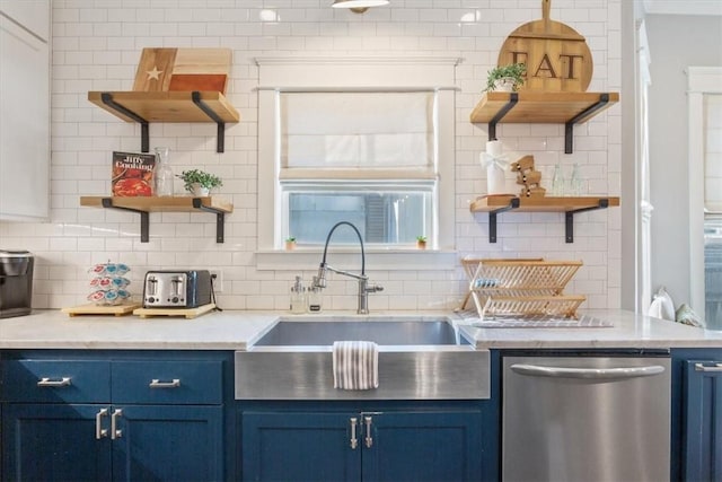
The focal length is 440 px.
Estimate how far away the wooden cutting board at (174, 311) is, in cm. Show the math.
Edges: (132, 313), (216, 307)
True span ≈ 39.1 cm
Span in pixels = √((216 − 132)² + (313 − 307)²) = 84 px
Distance = focal length × true span / span in pixels = 440 × 39.1 / 84 = 204.8 cm
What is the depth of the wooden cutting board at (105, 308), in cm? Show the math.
Edges: (62, 310), (137, 308)
True span ≈ 35.4 cm
Span in pixels = √((137 − 62)² + (310 − 308)²) = 75 px
Distance = focal length × true span / span in pixels = 440 × 35.4 / 75 = 207.7 cm
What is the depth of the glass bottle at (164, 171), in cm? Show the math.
Edges: (164, 147), (165, 196)
True span ≈ 23.6 cm
Span in pixels = √((165 − 164)² + (196 − 147)²) = 49 px
Distance = focal length × true span / span in pixels = 440 × 23.6 / 49 = 211.9 cm
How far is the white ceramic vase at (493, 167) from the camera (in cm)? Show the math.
Edges: (490, 140), (495, 194)
True span ≈ 26.0 cm
Span in pixels = √((495 − 490)² + (194 − 140)²) = 54 px
Distance = focal length × true span / span in pixels = 440 × 26.0 / 54 = 211.9 cm
